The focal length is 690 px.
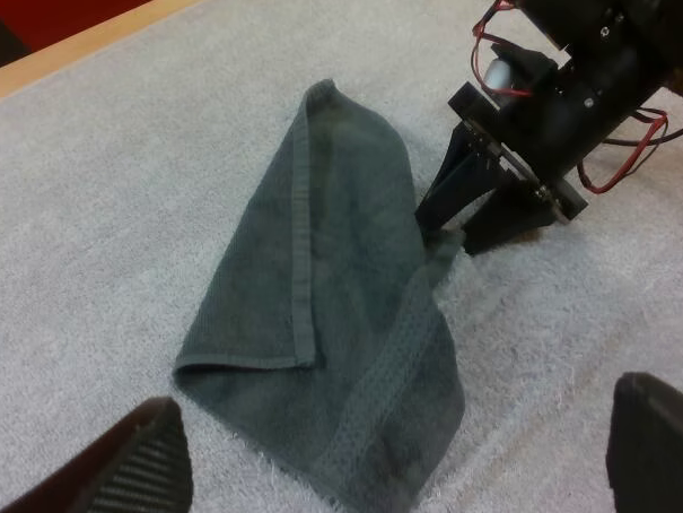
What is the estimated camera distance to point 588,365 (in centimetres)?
45.3

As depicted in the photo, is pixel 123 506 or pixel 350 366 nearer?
pixel 123 506

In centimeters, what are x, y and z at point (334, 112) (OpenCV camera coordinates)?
(-0.6, -12.4, 59.5)

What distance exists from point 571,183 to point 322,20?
30.4 cm

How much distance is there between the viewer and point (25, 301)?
0.479 metres

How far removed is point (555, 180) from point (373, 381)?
17.9 centimetres

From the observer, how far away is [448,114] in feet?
2.010

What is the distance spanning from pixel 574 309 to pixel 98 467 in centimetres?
44.7

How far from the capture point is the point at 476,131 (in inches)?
16.69

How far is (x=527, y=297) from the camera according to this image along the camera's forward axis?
0.487 m

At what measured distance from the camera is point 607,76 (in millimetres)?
394

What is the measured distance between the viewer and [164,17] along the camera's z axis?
0.687 metres

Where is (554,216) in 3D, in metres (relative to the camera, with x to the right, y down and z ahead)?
(0.151, -0.028, 0.484)

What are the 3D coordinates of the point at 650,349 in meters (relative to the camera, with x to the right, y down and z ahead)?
(0.209, 0.063, 0.462)

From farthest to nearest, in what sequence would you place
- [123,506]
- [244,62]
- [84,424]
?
[244,62] → [84,424] → [123,506]

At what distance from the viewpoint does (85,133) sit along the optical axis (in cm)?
58.5

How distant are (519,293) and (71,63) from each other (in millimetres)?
448

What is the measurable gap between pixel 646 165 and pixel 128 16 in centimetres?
50.1

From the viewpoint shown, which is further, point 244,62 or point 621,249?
point 244,62

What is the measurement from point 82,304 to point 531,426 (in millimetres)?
308

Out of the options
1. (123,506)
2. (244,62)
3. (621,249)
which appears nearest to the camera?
(123,506)

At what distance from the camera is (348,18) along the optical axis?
70.0 centimetres

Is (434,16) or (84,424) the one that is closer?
(84,424)
